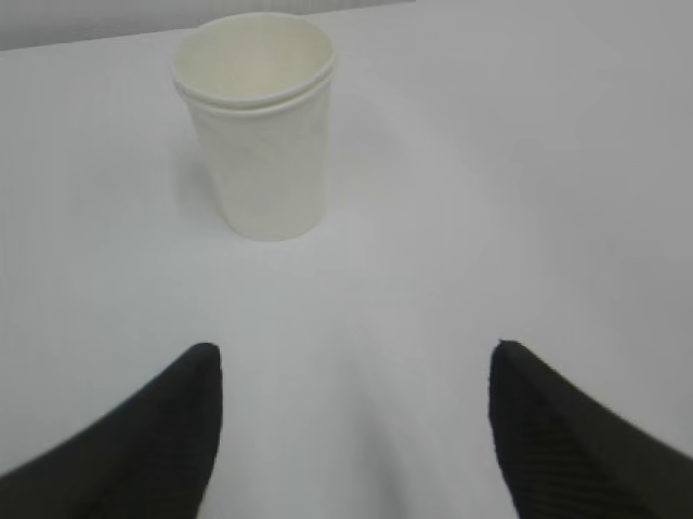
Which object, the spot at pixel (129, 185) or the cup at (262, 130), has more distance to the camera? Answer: spot at pixel (129, 185)
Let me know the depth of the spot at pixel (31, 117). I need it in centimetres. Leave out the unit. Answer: 34.0
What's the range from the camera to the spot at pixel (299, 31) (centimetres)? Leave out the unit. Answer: 24.7
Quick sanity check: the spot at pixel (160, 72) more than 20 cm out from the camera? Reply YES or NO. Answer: YES
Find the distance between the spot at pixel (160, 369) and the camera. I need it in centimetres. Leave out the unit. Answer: 21.4
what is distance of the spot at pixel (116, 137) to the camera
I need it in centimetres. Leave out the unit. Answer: 32.5
